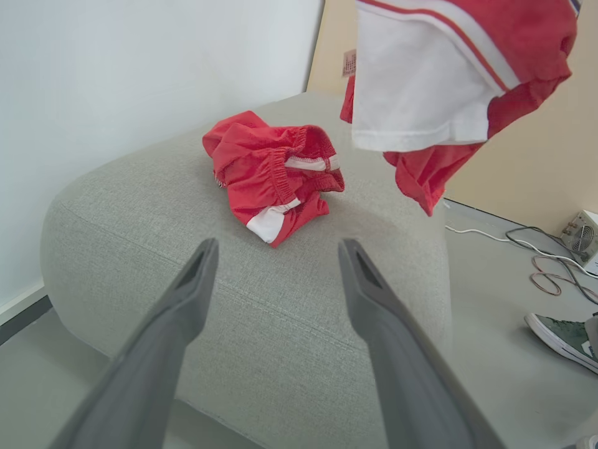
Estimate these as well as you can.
How far is the fan grille near (583, 239) from where the picture was taken (m)? Answer in a sentence.
=> Its depth is about 1.196 m.
How far is the shorts near (269, 168) from where the picture was taken (m)? Answer in a sentence.
=> Its depth is about 0.339 m.
How far is the sofa near (157, 206) from where the picture was taken (m)? Answer in a sentence.
=> Its depth is about 0.359 m.
How far is the point at (144, 244) from where the picture was taken (m)? Answer in a sentence.
=> Its depth is about 0.329 m.
How far is the point at (524, 195) from where the picture was taken (m)? Answer in a sentence.
=> Its depth is about 1.325 m.
How far is the point at (110, 171) from where the picture was taken (m)? Answer in a sentence.
=> Its depth is about 0.399 m.
Who's farther from the camera here, the point at (384, 131) or the point at (575, 140)? Tell me briefly.
=> the point at (575, 140)
